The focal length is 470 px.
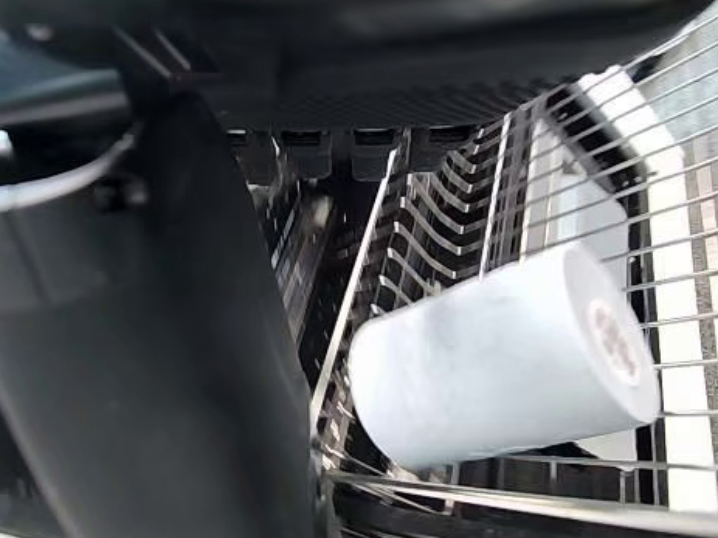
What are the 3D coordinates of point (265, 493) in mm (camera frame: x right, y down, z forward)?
(-13, 31, 66)

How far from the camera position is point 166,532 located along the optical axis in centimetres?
6.2

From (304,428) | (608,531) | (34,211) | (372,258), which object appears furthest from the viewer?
(372,258)

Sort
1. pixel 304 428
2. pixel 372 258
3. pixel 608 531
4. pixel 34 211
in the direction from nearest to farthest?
pixel 34 211, pixel 304 428, pixel 608 531, pixel 372 258

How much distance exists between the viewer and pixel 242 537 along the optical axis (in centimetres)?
6.6

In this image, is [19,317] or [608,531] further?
[608,531]

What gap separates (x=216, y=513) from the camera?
63 millimetres

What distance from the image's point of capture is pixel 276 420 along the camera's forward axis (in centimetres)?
6.7

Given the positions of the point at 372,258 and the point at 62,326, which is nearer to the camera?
the point at 62,326

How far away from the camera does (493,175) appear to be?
40.5 centimetres

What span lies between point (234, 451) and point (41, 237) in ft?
0.114

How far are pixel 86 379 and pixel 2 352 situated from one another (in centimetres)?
1.0

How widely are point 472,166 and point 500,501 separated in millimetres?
271

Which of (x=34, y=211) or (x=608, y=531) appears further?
(x=608, y=531)

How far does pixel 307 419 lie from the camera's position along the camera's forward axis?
0.081 m

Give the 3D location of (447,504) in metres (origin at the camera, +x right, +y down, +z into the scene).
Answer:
(0.036, 0.099, 0.203)

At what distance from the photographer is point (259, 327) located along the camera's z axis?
0.222ft

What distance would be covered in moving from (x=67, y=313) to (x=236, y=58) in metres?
0.036

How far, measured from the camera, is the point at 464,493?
0.654 feet

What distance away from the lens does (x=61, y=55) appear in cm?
5.2

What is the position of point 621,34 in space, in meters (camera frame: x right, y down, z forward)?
(0.030, -0.027, 0.055)

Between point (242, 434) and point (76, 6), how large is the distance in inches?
2.12
